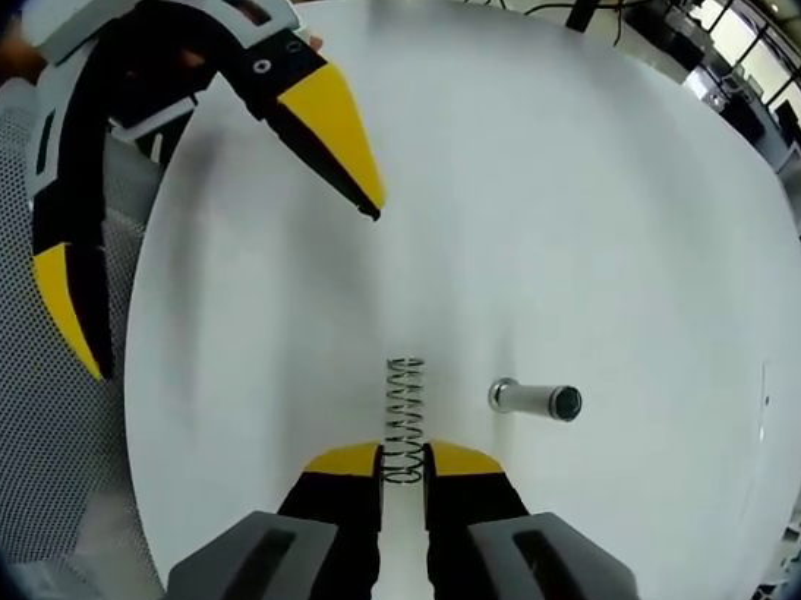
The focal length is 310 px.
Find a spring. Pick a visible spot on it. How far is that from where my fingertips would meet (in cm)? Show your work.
Where the fingertips would meet: pixel (402, 450), depth ≈ 12.5 cm
Spring: pixel (406, 391), depth ≈ 13.6 cm
Ahead = object depth - fingertip depth = 13.6 - 12.5 = 1.1 cm
Right of the fingertips ≈ 0.2 cm
Down from the fingertips ≈ -2.4 cm
Total distance = √(ahead² + right² + down²) = √(1.1² + 0.2² + (-2.4)²) = 2.6 cm
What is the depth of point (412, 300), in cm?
14.6
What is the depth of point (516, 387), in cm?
12.1
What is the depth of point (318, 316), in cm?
14.3
